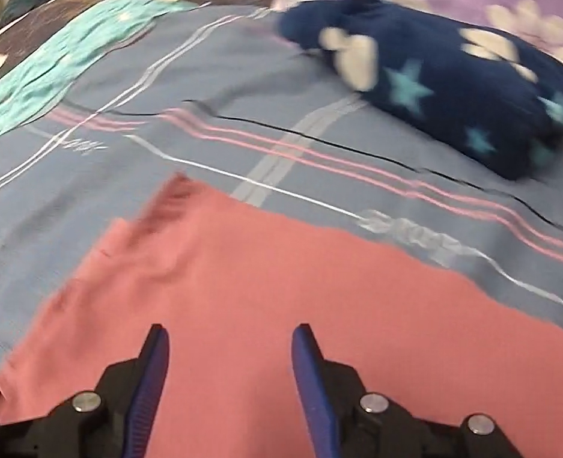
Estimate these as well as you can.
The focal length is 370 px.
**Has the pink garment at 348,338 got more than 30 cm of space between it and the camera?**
No.

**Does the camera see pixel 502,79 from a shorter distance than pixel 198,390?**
No.

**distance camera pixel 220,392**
16.4 cm.

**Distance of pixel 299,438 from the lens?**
14.7 cm.

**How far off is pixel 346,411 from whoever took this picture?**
7.7 cm.

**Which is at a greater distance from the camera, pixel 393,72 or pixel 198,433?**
Pixel 393,72.

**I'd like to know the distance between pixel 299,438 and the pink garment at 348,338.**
5.6 cm.

